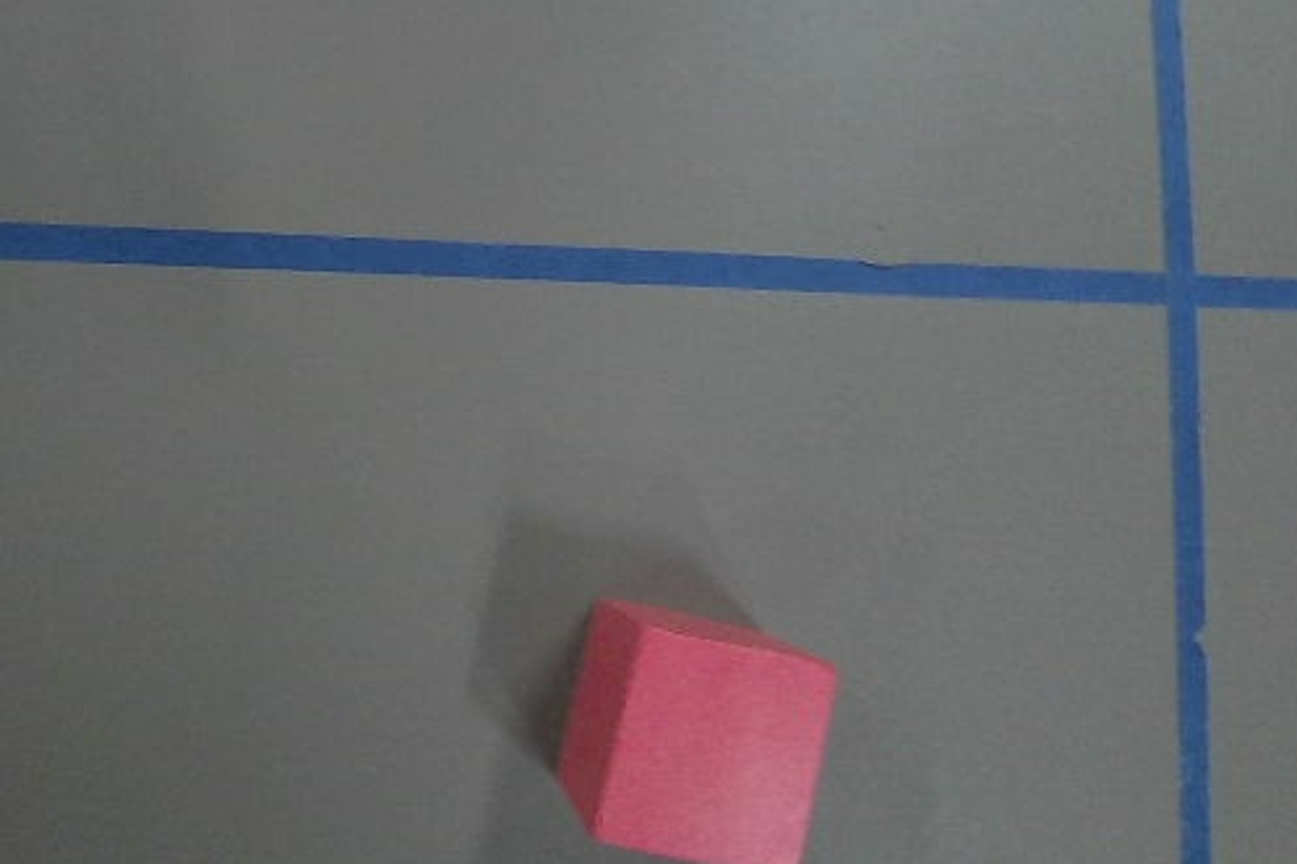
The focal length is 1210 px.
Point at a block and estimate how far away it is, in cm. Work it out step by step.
Position in the image: (695, 729)
Edge pixels: (571, 712), (818, 767)
Size in the image = √((818 − 571)² + (767 − 712)²) = 253 px
Actual size ≈ 6.3 cm
Depth = focal length × actual size / size in the image = 1210 × 6.3 / 253 = 30.1 cm
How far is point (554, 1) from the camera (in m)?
0.352
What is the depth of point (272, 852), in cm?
31.5
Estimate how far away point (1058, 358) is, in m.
0.361
